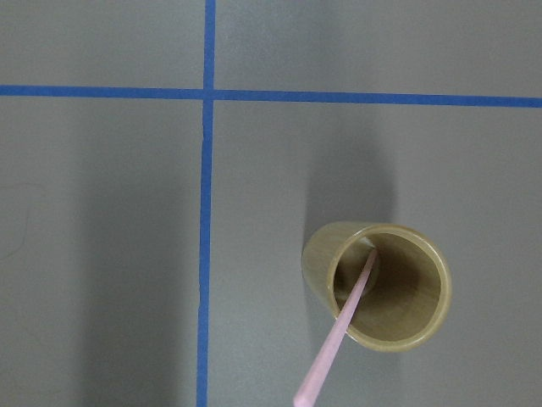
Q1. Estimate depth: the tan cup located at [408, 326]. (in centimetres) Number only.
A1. 27.1

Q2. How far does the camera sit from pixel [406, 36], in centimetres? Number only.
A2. 38.7

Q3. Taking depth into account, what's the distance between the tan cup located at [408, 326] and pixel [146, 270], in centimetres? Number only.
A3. 23.7

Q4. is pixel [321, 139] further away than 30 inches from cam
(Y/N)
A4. N

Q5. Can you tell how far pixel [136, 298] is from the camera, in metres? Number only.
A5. 0.371

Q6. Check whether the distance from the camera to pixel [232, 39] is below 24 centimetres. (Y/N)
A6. N

